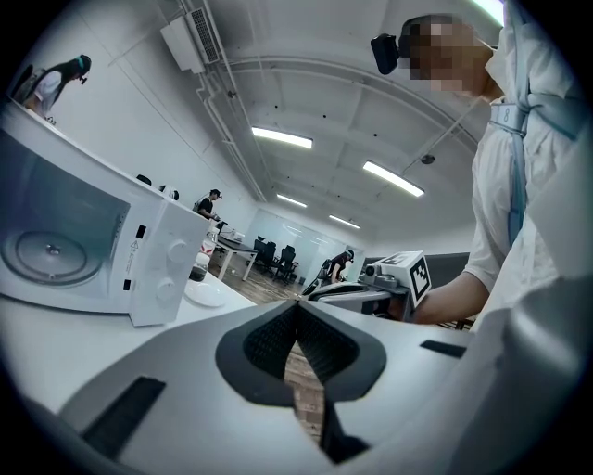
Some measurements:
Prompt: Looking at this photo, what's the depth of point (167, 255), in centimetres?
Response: 18.5

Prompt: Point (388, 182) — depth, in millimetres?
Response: 3108

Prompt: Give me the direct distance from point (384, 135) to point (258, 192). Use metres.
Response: 4.480

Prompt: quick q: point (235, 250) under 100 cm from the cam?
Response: Nope

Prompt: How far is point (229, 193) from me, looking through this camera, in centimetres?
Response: 416.1

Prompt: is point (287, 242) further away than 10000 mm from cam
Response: Nope

